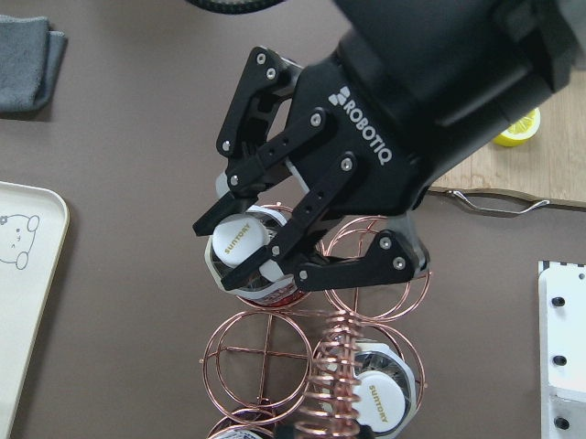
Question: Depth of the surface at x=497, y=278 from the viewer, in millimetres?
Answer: 467 millimetres.

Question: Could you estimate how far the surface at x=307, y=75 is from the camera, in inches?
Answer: 7.3 inches.

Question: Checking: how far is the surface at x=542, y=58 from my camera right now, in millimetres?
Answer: 141 millimetres.

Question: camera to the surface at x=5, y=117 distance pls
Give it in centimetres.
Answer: 48.7 centimetres.

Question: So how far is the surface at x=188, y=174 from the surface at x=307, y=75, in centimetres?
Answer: 32.0 centimetres.

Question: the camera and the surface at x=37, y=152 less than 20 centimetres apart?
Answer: No.

